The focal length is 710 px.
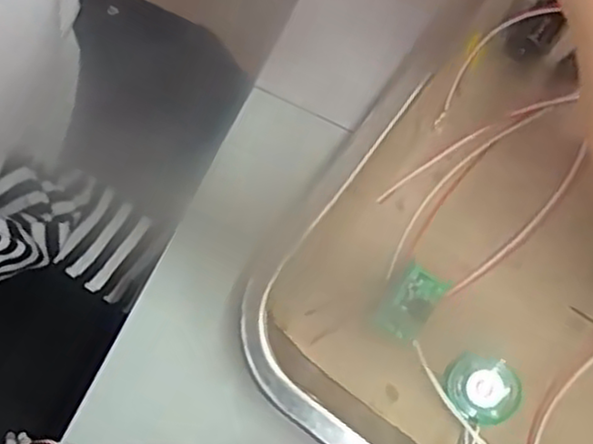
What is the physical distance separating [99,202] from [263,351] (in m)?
0.21

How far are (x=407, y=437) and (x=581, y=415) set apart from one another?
0.228 ft

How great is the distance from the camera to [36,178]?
40.9cm

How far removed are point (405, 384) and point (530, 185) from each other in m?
0.10

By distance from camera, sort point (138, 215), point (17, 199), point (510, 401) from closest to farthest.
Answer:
1. point (510, 401)
2. point (17, 199)
3. point (138, 215)

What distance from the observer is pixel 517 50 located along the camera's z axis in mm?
312

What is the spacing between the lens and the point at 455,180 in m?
0.31

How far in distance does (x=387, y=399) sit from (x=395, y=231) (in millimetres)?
70

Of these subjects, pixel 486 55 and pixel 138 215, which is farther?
pixel 138 215

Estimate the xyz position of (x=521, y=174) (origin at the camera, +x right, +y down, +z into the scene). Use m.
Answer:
(0.096, -0.020, 0.306)

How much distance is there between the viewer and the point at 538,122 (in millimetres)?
307

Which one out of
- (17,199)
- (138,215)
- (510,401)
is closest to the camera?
(510,401)

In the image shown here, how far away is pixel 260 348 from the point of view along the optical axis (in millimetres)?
276

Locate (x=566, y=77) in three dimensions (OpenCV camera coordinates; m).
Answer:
(0.120, -0.064, 0.317)

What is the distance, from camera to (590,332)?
290 millimetres

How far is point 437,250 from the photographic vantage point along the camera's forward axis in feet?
1.00

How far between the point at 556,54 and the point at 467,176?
0.222 ft

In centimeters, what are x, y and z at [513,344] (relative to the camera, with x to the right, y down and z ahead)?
(8.8, 5.0, 29.4)

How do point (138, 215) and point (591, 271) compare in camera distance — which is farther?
point (138, 215)

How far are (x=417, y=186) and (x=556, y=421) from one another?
0.11m

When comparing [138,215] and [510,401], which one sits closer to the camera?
[510,401]

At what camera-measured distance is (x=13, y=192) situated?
0.40 m

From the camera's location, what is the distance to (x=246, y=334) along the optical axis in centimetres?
27.8
